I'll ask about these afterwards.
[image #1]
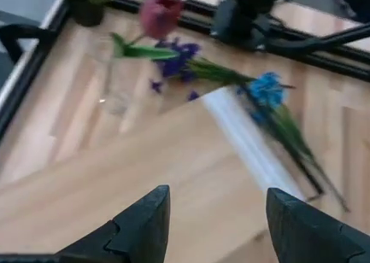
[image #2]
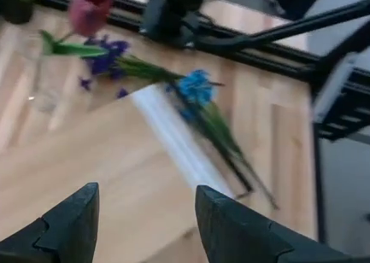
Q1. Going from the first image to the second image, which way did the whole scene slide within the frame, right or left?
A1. left

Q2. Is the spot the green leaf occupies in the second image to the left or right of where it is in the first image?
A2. left

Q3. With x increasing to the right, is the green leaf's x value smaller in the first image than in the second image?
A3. no

